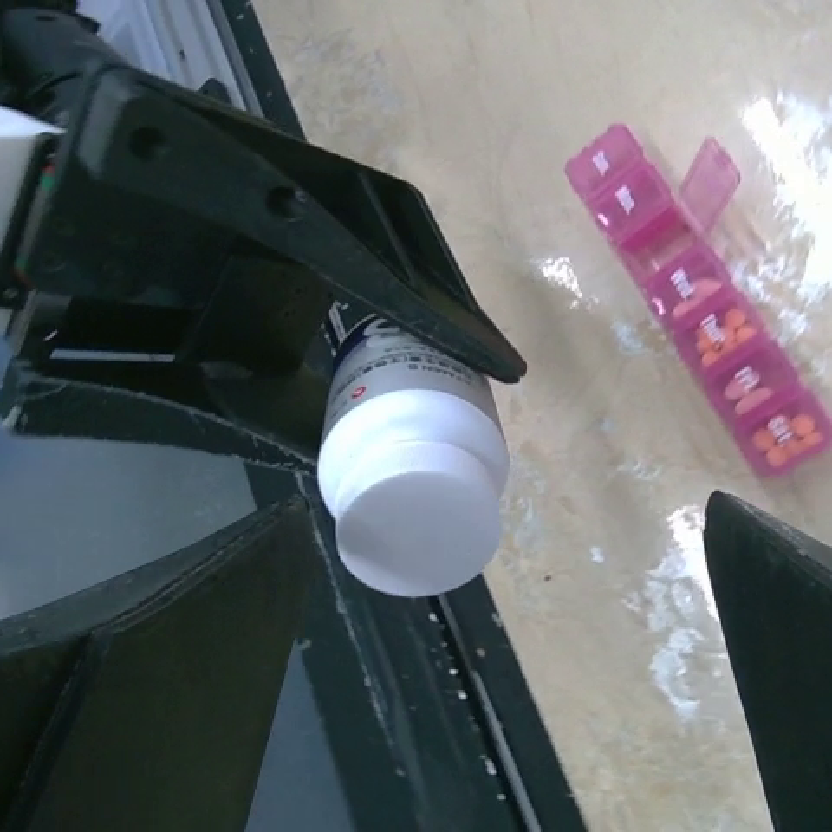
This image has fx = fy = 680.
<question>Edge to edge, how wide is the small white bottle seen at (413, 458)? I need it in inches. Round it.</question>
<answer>2 inches</answer>
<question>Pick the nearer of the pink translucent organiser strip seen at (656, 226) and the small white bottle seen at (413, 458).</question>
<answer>the small white bottle</answer>
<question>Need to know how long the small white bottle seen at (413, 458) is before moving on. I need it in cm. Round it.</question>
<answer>7 centimetres</answer>
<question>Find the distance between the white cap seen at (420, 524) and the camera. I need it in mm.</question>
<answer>159 millimetres</answer>
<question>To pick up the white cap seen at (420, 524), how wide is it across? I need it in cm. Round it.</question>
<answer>4 centimetres</answer>
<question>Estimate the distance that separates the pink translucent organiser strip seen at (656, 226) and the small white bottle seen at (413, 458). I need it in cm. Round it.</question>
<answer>25 centimetres</answer>
